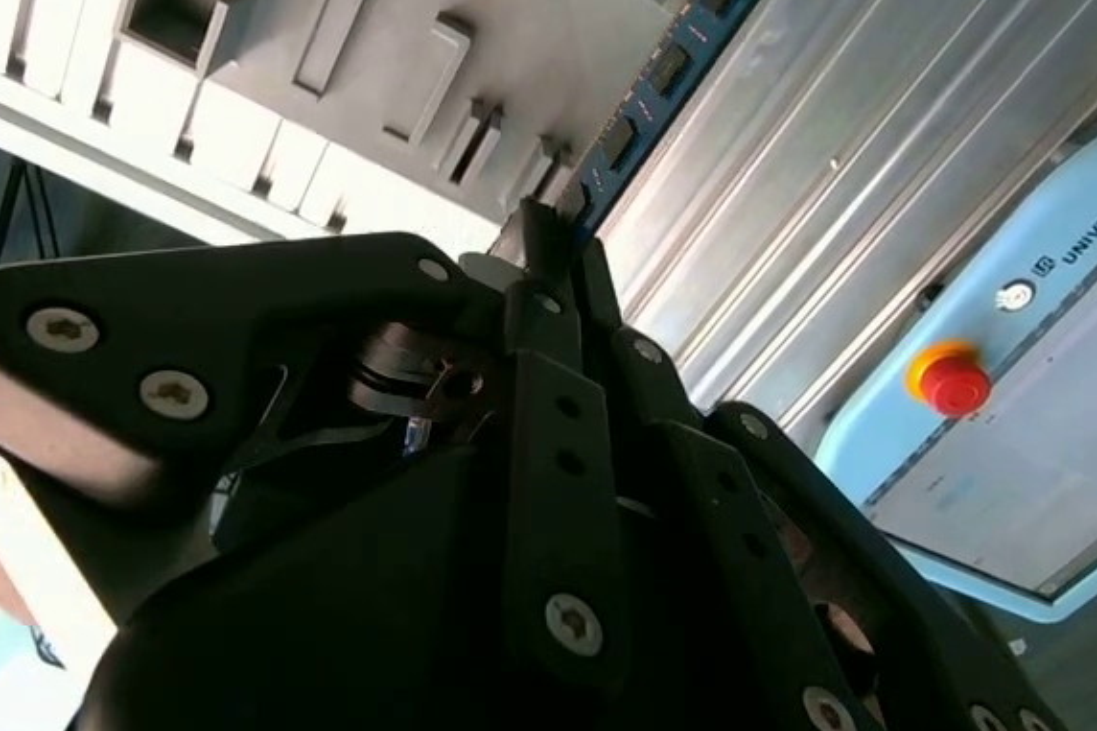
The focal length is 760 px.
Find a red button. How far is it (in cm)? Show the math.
Position in the image: (954, 380)
Endpoints: (933, 363), (979, 409)
Size in pixels = sqrt((979 - 933)^2 + (409 - 363)^2) = 65 px
True size ≈ 3.0 cm
Depth = focal length * true size / size in pixels = 760 * 3.0 / 65 = 35.1 cm
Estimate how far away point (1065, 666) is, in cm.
198.4
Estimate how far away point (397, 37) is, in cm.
32.9
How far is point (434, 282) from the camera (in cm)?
11.4
